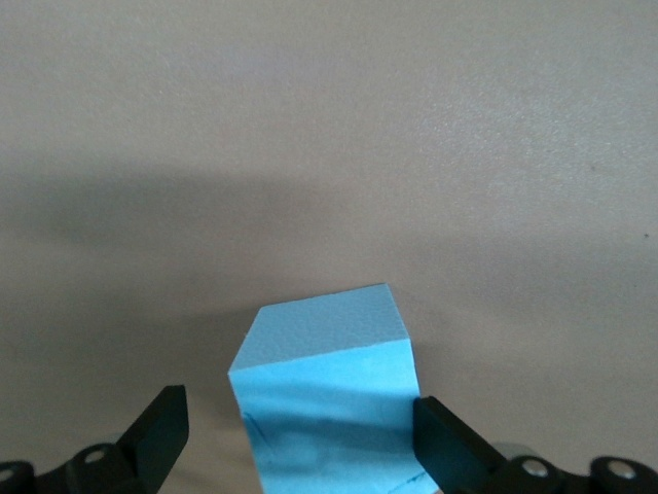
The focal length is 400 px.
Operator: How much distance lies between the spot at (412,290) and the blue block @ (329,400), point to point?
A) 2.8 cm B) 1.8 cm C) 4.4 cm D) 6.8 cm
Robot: D
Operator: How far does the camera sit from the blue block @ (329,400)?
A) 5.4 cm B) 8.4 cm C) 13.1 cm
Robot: C
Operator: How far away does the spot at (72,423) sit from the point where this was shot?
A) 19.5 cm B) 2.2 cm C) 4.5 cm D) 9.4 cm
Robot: A
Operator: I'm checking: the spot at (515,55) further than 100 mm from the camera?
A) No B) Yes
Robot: B
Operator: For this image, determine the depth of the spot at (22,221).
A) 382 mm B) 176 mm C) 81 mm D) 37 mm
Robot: B
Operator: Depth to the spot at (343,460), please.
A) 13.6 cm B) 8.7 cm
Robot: A
